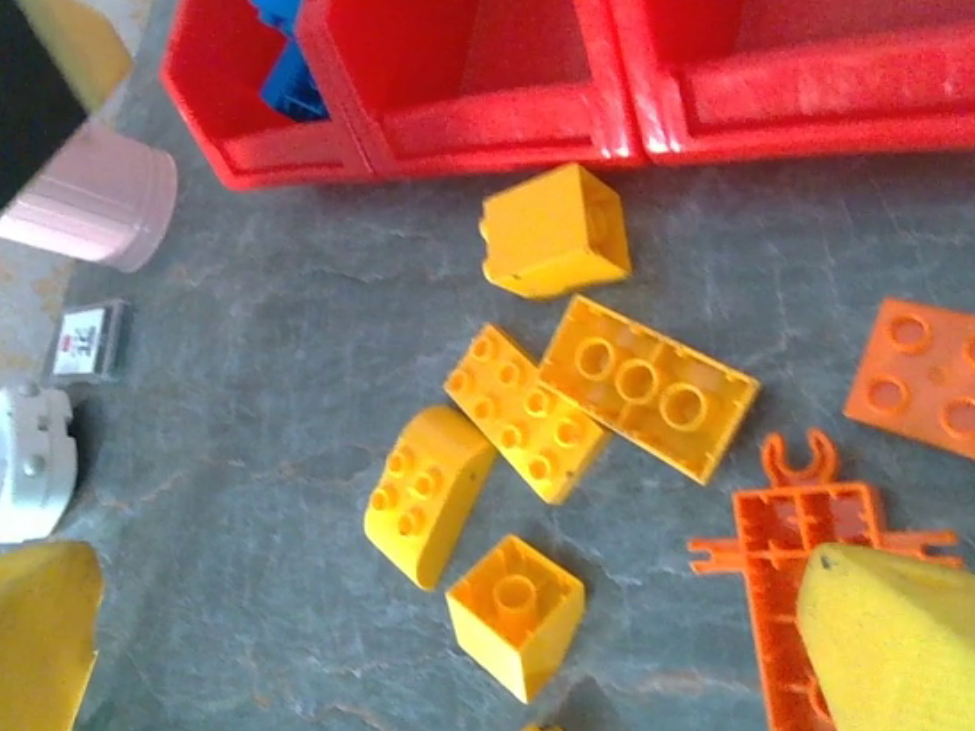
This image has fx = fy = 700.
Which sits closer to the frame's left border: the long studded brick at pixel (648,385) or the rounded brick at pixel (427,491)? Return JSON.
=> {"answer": "the rounded brick"}
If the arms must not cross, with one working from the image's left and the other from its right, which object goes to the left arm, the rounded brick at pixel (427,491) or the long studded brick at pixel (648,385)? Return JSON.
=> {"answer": "the rounded brick"}
